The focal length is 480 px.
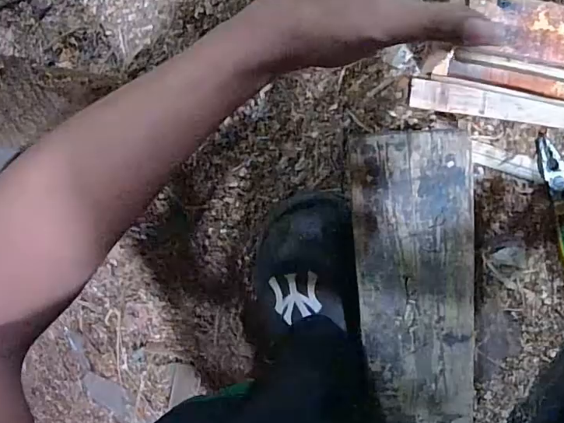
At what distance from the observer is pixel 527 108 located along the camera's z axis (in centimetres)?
42.6

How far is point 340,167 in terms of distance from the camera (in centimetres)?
49.5

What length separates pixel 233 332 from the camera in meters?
0.587

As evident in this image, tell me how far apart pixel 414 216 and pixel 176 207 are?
0.869 feet

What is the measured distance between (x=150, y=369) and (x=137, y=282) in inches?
4.97

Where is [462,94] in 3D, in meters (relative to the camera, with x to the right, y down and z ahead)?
(0.174, -0.116, 0.437)

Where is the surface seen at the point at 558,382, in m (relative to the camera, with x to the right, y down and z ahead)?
(0.311, 0.209, 0.467)

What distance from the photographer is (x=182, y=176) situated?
1.663 feet

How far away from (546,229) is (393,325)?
19.4 cm

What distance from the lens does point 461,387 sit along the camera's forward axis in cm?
45.4

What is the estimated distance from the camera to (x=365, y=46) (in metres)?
0.228

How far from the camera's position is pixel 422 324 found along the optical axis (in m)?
0.449

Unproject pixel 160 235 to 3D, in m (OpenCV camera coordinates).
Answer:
(-0.147, 0.029, 0.561)

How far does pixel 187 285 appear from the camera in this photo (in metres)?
0.583

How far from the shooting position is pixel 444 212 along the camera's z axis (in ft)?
1.376
